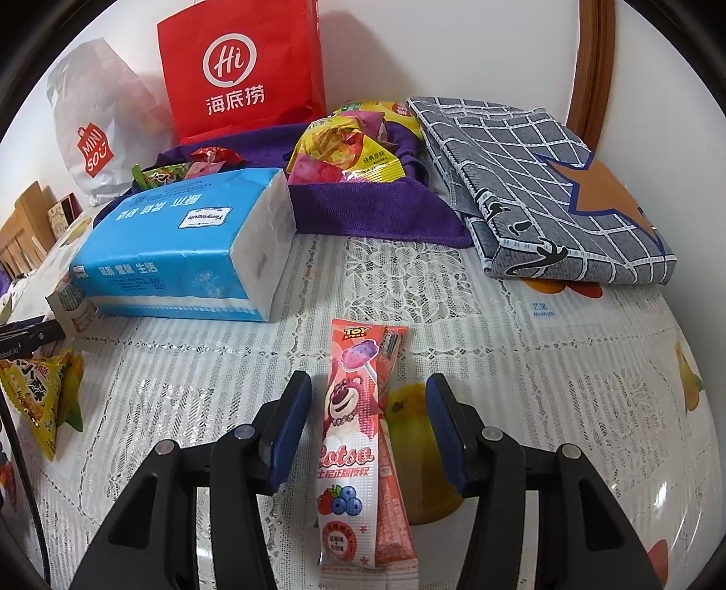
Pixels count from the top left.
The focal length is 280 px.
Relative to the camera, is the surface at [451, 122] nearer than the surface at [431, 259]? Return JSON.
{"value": false}
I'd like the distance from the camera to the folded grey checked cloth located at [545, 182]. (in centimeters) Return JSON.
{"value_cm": 23.1}
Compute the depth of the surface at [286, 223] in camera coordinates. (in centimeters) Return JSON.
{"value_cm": 16.9}
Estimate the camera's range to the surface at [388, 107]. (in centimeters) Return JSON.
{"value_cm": 32.7}
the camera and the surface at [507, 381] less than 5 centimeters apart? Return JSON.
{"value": false}
